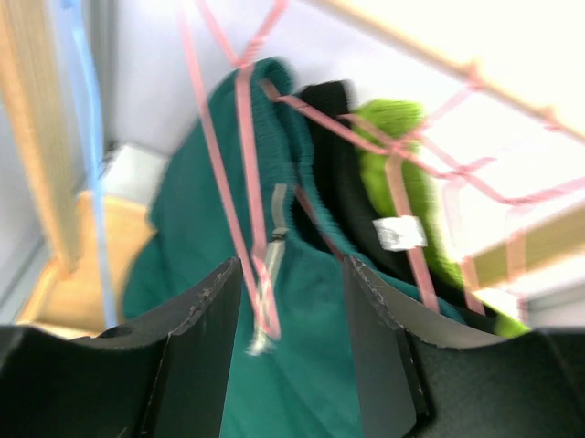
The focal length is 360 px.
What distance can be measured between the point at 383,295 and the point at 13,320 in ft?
2.074

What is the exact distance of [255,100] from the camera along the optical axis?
14.00 inches

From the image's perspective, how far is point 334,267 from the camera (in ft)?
1.074

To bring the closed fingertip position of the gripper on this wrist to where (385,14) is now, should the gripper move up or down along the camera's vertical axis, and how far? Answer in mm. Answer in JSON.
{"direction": "up", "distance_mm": 128}

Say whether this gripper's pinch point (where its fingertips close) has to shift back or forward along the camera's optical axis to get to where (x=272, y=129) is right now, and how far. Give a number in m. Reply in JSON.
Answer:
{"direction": "forward", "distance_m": 0.205}

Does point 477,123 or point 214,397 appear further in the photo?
point 477,123

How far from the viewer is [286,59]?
1.754 ft

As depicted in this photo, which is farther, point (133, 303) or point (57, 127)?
point (133, 303)

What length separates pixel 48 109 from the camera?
0.957 feet

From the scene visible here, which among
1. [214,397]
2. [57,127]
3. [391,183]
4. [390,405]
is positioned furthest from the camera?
[391,183]

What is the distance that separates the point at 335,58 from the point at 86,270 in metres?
0.520

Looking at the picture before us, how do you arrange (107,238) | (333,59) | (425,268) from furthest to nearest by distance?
(107,238), (333,59), (425,268)

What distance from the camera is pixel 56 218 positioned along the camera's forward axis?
40.0 cm

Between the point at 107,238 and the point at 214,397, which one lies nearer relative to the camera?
the point at 214,397

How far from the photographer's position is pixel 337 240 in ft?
1.114

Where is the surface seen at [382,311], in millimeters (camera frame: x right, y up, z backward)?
(21, -23, -86)

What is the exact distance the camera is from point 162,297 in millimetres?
595

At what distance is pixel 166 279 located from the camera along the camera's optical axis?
60.8cm

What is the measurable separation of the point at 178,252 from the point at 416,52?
0.483 meters

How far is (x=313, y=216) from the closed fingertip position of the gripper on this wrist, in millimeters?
205

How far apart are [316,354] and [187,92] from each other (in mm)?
480

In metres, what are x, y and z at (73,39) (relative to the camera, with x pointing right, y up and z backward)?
(-0.309, 0.251, -0.487)

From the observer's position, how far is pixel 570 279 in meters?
0.935

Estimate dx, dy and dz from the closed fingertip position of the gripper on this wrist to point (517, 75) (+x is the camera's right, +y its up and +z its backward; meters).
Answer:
(0.140, 0.107, -0.066)

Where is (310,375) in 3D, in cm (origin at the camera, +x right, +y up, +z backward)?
(1.8, -18.9, -42.3)

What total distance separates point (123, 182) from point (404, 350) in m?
0.723

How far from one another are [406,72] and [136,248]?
1.754ft
